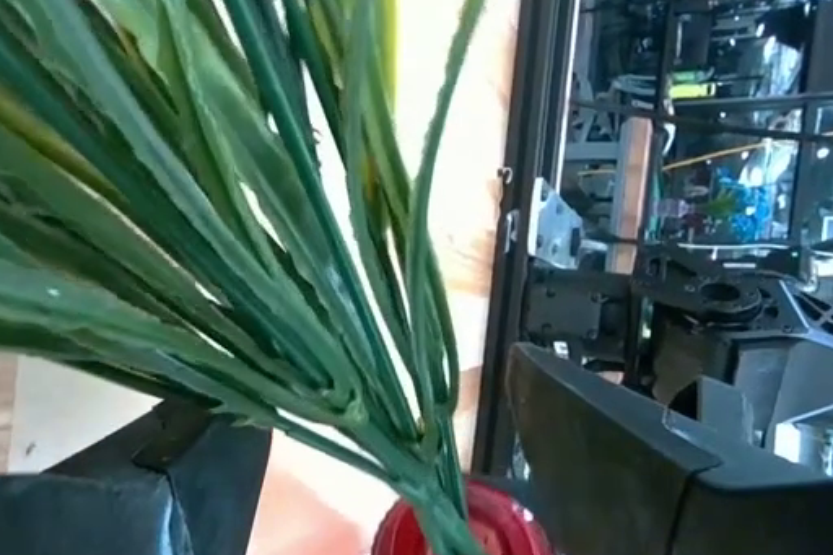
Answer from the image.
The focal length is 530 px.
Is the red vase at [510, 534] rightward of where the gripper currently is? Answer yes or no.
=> Yes
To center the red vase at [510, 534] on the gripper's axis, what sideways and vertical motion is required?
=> 3.5 cm to the right / 5.8 cm down
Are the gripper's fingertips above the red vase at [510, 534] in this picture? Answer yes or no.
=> Yes
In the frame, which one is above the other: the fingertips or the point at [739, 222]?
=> The point at [739, 222]
